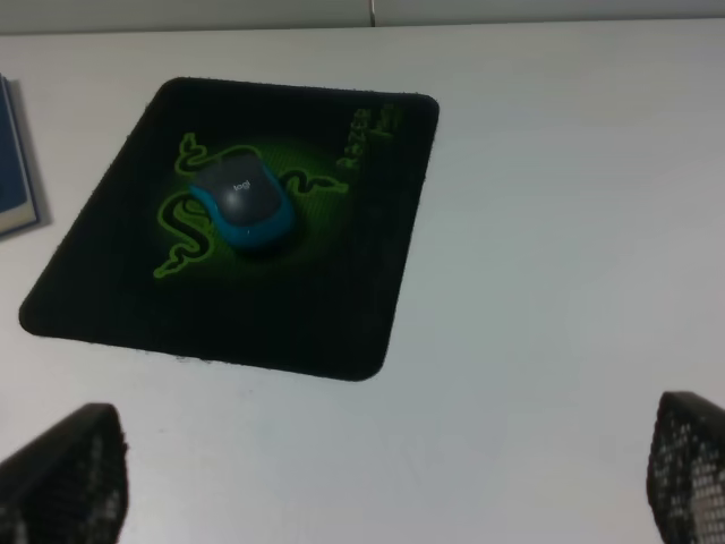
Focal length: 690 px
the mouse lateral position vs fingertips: 73 millimetres to the left
